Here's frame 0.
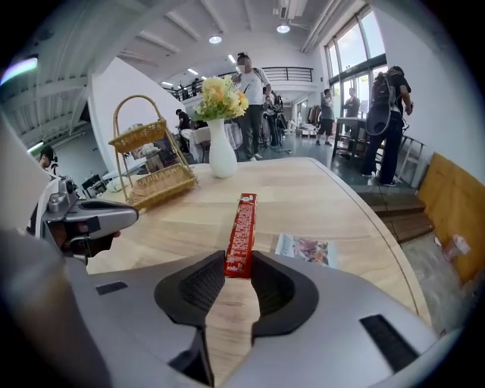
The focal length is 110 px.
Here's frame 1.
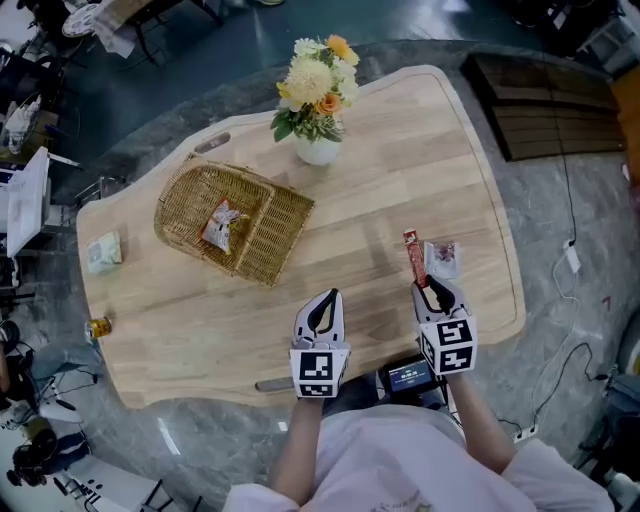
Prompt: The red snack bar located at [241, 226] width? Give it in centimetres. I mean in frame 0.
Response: 2.5 centimeters

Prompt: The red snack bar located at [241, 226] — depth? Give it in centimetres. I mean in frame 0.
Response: 12.7 centimeters

